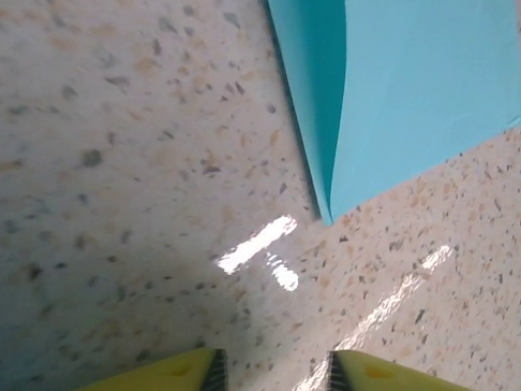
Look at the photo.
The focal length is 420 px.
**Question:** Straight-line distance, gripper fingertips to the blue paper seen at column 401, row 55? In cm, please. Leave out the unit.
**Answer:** 9.2

